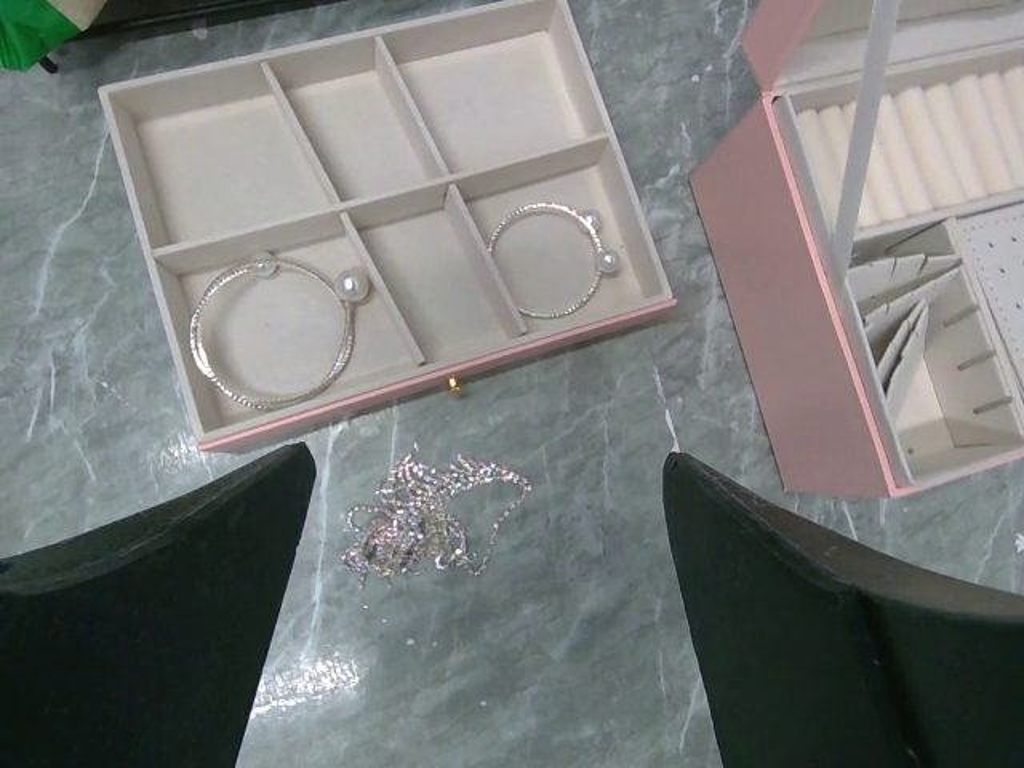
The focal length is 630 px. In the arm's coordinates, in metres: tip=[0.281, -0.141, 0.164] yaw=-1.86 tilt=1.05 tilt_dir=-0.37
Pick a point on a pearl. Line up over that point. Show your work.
Pearl: at (354, 280)
Going straight down, the gripper lands at: (451, 476)
Offset right in the image ~ -0.048 m
Offset up in the image ~ 0.089 m
Image right, in the arm's axes = (cos(yaw), sin(yaw)) = (cos(-1.86), sin(-1.86)) = (-0.285, -0.958)
Image up, in the arm's axes = (-sin(yaw), cos(yaw)) = (0.958, -0.285)
Move = offset right * image right + offset up * image up = -0.048 * (-0.285, -0.958) + 0.089 * (0.958, -0.285) = (0.099, 0.021) m
New position = tip + move = (0.281, -0.141) + (0.099, 0.021) = (0.380, -0.120) m
Length of the move = sqrt(0.099**2 + 0.021**2) = 0.101 m
Lined up before moving (within 0.02 m)? 0.101 >= 0.02, so no
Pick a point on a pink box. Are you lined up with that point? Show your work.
Pink box: at (784, 232)
Going straight down, the gripper lands at: (451, 476)
Offset right in the image ~ 0.131 m
Offset up in the image ~ 0.100 m
Image right, in the arm's axes = (cos(yaw), sin(yaw)) = (cos(-1.86), sin(-1.86)) = (-0.285, -0.958)
Image up, in the arm's axes = (-sin(yaw), cos(yaw)) = (0.958, -0.285)
Move = offset right * image right + offset up * image up = 0.131 * (-0.285, -0.958) + 0.100 * (0.958, -0.285) = (0.058, -0.154) m
New position = tip + move = (0.281, -0.141) + (0.058, -0.154) = (0.339, -0.295) m
Length of the move = sqrt(0.058**2 + (-0.154)**2) = 0.165 m
Lined up (within 0.02 m)? 0.165 >= 0.02, so no
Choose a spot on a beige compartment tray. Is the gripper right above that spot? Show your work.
Beige compartment tray: at (375, 151)
Going straight down, the gripper lands at: (451, 476)
Offset right in the image ~ -0.043 m
Offset up in the image ~ 0.158 m
Image right, in the arm's axes = (cos(yaw), sin(yaw)) = (cos(-1.86), sin(-1.86)) = (-0.285, -0.958)
Image up, in the arm's axes = (-sin(yaw), cos(yaw)) = (0.958, -0.285)
Move = offset right * image right + offset up * image up = -0.043 * (-0.285, -0.958) + 0.158 * (0.958, -0.285) = (0.164, -0.004) m
New position = tip + move = (0.281, -0.141) + (0.164, -0.004) = (0.445, -0.145) m
Length of the move = sqrt(0.164**2 + (-0.004)**2) = 0.164 m
Lined up (within 0.02 m)? 0.164 >= 0.02, so no
